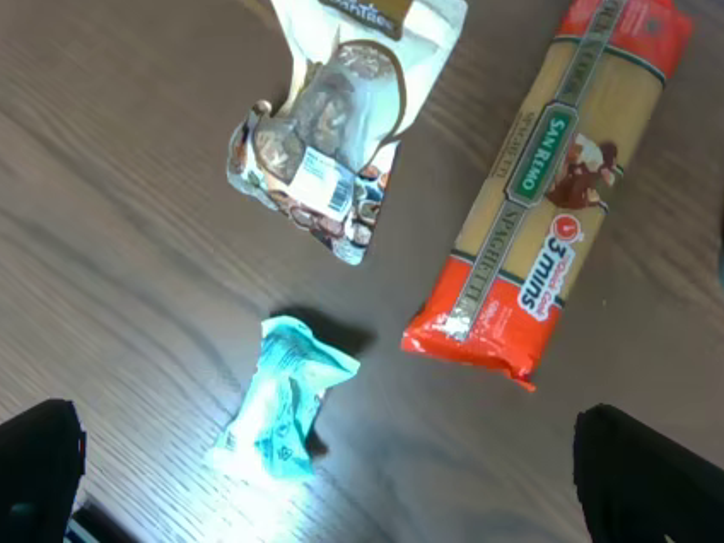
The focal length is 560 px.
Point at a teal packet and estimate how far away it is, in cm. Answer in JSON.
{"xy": [260, 449], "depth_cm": 37.6}
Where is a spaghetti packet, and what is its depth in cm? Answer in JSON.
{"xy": [484, 321], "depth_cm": 38.2}
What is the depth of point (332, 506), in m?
0.406
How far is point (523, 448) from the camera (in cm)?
39.9
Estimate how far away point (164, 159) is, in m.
0.450
